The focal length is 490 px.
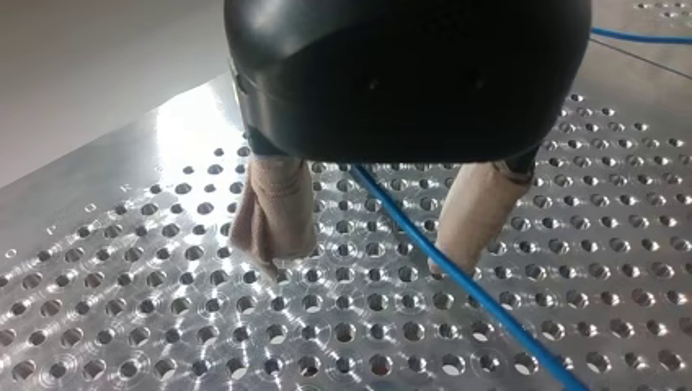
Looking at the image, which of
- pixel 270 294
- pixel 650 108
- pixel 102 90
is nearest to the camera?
pixel 270 294

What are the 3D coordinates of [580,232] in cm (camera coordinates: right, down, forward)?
(10.9, 1.0, 23.7)

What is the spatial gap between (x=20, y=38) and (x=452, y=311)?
370 millimetres

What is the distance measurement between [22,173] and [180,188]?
0.09 meters

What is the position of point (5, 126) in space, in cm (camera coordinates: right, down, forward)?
(-20.8, -5.1, 29.9)

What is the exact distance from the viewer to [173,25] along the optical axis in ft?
1.24

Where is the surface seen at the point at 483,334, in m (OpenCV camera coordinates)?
(0.055, 0.052, 0.207)

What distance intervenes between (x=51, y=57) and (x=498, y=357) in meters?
0.35

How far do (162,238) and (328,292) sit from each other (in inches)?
3.38

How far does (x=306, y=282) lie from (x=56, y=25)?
313 millimetres

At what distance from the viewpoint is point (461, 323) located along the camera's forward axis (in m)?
0.20

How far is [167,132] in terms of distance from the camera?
28.8cm

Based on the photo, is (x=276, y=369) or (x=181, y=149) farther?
(x=181, y=149)

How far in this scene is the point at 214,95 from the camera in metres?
0.31

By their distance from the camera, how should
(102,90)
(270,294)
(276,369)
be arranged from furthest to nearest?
(102,90) → (270,294) → (276,369)

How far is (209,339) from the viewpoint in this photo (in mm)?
203

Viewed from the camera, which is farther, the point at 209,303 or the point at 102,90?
the point at 102,90

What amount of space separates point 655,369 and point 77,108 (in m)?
0.34

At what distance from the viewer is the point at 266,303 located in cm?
21.3

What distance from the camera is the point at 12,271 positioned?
0.23 metres

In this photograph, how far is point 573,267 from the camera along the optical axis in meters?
0.22

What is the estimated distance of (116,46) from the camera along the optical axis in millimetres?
358

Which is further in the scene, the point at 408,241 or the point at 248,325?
the point at 408,241
